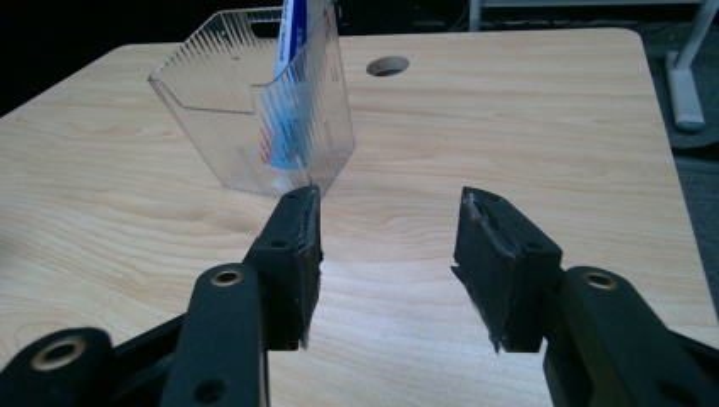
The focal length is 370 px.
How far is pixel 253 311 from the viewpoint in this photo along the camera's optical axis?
0.06 metres

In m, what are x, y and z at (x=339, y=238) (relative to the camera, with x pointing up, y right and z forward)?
(-0.024, -0.013, 0.258)

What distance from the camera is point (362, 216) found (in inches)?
10.56

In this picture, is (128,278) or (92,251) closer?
(128,278)

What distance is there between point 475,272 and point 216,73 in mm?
280

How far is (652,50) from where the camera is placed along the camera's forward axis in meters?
1.48

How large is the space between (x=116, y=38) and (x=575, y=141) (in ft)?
4.06

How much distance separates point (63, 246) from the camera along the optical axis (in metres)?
0.31

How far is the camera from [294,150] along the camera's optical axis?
248mm

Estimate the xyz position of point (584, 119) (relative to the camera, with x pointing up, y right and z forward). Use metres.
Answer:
(0.068, 0.184, 0.299)

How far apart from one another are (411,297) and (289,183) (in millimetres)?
125

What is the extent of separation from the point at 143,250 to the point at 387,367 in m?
0.21

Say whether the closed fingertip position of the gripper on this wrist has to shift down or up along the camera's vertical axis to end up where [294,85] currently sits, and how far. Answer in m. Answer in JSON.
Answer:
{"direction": "up", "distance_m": 0.079}

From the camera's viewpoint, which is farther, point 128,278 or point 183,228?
point 183,228

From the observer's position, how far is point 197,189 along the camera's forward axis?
1.074ft

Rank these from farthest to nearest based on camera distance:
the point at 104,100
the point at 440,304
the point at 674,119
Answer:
the point at 674,119
the point at 104,100
the point at 440,304

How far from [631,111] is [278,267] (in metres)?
0.34

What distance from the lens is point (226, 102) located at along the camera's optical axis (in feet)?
1.02

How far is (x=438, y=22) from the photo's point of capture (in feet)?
6.36

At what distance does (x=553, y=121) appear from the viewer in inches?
11.94

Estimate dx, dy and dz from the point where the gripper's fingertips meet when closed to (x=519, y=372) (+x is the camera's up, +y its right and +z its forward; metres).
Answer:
(-0.076, 0.070, 0.067)

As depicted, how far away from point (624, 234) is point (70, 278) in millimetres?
387

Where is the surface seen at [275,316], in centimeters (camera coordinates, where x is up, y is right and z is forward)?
(-2.4, -1.7, 7.7)

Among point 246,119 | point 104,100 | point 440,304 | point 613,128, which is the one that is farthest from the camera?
point 104,100

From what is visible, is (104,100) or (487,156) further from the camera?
(104,100)

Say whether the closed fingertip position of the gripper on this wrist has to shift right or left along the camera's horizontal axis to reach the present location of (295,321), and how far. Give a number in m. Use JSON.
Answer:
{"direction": "left", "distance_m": 0.022}

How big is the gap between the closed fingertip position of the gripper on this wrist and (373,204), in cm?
16.3
